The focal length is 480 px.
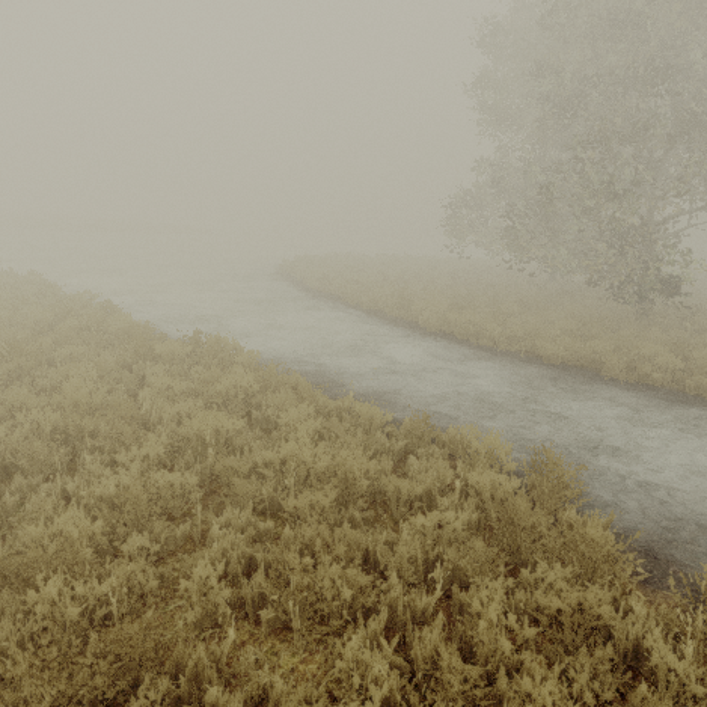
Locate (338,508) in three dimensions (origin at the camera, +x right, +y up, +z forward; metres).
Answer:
(-0.14, -1.56, 5.12)

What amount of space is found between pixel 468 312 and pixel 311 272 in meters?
10.0

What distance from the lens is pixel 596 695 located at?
358 centimetres

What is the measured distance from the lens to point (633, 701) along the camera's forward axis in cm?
318

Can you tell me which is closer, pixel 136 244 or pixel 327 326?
pixel 327 326

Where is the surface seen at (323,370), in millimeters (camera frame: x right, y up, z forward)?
(-627, -315, 10560)

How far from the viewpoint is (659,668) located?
342 cm

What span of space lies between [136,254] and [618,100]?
98.1 feet

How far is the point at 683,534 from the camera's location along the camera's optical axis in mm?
5498

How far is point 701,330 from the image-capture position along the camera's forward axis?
14.8 m

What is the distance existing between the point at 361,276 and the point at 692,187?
13.4 meters

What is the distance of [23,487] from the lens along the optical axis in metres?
5.46

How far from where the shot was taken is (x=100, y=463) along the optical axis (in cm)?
610

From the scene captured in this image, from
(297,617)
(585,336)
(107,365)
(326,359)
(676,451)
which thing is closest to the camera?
(297,617)

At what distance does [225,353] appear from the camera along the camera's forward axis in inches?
380

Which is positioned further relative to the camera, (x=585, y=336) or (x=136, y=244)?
(x=136, y=244)

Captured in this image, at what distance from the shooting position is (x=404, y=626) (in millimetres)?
4122

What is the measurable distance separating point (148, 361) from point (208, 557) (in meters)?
5.62

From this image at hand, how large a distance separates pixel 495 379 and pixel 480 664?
7.60 metres

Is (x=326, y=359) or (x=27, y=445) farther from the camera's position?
(x=326, y=359)

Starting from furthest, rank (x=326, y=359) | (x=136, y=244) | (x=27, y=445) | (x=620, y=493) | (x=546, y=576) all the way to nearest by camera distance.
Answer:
1. (x=136, y=244)
2. (x=326, y=359)
3. (x=620, y=493)
4. (x=27, y=445)
5. (x=546, y=576)

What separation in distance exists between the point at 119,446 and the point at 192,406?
1.11 meters

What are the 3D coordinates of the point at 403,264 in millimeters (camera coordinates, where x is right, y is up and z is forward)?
(3074, 5501, 28879)
